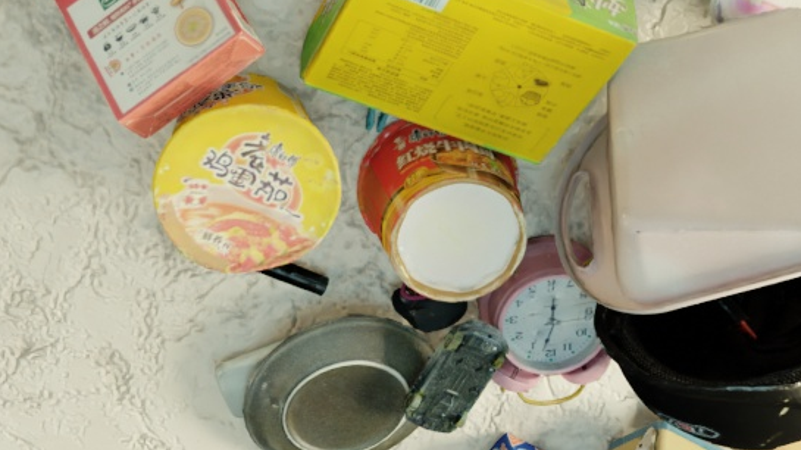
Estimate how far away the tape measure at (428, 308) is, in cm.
114.7
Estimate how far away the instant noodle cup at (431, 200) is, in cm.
108.6
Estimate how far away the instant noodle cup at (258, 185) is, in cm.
103.5
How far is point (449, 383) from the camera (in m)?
1.135
